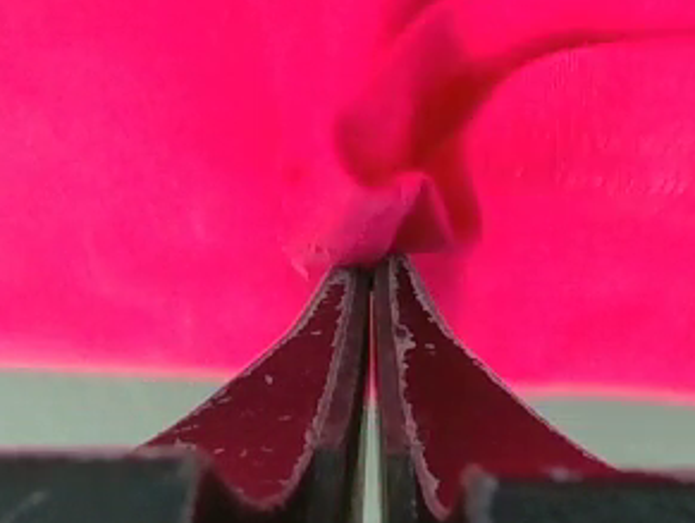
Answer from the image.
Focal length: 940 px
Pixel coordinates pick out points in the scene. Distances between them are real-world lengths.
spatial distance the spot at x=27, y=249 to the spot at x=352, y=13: 7 cm.
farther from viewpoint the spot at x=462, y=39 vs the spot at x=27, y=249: The spot at x=27, y=249.
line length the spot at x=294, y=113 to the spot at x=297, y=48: 1 cm.
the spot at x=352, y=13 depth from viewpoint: 14 cm.
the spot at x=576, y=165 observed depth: 14 cm.
